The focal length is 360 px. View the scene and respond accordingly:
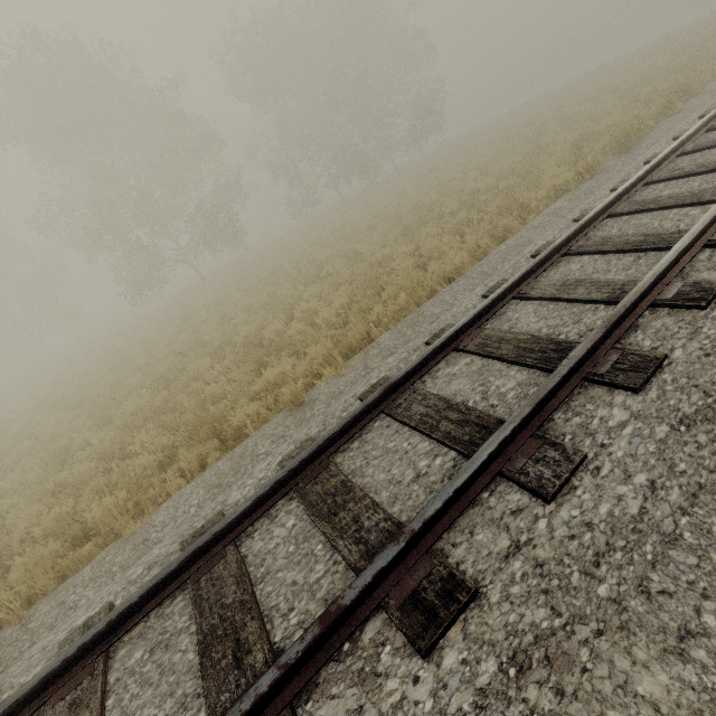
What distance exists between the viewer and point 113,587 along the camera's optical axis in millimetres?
3691

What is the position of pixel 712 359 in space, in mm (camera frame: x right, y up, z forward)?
(2772, -13, 2803)

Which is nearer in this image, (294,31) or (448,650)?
(448,650)

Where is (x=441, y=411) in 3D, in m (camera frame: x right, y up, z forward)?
(0.83, -0.53, 3.58)

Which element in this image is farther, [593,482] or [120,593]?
[120,593]

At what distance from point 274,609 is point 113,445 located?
6121mm

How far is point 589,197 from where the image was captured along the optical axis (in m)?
7.21

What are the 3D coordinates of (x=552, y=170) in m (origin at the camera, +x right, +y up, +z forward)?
(5.16, 4.98, 9.52)

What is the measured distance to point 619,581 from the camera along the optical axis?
201 cm

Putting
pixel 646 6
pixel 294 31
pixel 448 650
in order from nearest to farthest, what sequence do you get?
pixel 448 650, pixel 294 31, pixel 646 6

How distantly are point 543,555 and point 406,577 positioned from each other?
0.87m

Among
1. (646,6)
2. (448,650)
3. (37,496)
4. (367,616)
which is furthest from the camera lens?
(646,6)

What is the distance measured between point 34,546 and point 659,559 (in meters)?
8.43

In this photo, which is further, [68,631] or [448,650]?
[68,631]

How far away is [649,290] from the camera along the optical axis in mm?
3588

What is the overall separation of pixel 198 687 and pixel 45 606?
10.2 feet

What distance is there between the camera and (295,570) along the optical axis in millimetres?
2875

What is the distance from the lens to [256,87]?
1069 inches

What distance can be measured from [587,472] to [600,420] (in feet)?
1.68

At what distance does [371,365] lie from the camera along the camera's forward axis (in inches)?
214

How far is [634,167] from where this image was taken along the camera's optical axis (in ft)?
23.1

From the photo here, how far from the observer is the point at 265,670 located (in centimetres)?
229

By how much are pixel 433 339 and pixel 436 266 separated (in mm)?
3804
